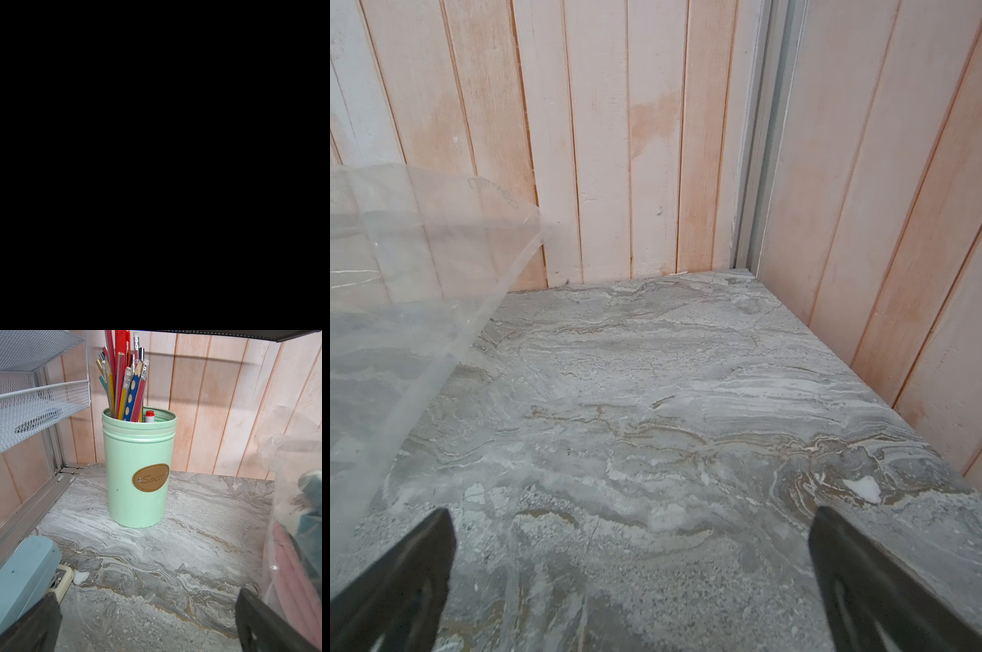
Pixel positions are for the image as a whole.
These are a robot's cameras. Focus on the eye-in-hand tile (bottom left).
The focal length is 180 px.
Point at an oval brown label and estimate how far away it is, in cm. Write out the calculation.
Position in the image: (150, 478)
Edge pixels: (133, 483), (169, 474)
Size in pixels = sqrt((169 - 133)^2 + (483 - 474)^2) = 37 px
Physical size: about 5.6 cm
Distance = focal length * physical size / size in pixels = 180 * 5.6 / 37 = 27.2 cm
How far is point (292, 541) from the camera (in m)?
0.19
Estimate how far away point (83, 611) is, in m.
0.19
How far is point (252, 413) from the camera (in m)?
0.41
